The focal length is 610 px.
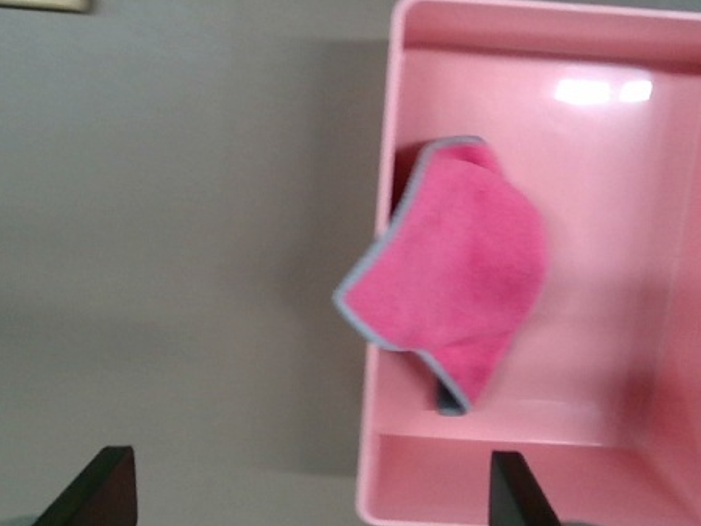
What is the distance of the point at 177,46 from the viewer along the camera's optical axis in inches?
16.59

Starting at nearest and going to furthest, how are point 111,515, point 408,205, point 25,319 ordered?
1. point 111,515
2. point 408,205
3. point 25,319

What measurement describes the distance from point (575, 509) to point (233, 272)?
292 millimetres

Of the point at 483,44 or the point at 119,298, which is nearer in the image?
the point at 483,44

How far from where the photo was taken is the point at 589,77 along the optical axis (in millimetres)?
422

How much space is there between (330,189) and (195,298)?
0.433ft

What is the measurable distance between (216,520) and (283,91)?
1.142 ft

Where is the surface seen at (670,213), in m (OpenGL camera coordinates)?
(0.238, 0.037, -0.442)

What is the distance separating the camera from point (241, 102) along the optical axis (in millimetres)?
429

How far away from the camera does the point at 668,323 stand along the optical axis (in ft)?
1.508

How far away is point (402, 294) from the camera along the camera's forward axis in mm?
369

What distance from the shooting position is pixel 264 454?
0.489m

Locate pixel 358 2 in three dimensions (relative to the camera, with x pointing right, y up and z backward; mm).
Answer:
(6, 181, -414)

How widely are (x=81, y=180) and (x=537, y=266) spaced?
0.337 metres

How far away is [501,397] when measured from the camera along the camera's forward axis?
0.476 meters

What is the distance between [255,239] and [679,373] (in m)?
0.330

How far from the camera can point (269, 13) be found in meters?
0.416

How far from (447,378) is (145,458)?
9.91 inches

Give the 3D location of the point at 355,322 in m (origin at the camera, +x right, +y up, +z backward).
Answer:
(0.003, -0.034, -0.355)

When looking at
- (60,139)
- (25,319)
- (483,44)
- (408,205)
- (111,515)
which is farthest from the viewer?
(25,319)

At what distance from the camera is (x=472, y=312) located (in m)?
0.407

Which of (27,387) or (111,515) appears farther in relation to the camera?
(27,387)

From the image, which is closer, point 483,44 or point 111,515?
point 111,515
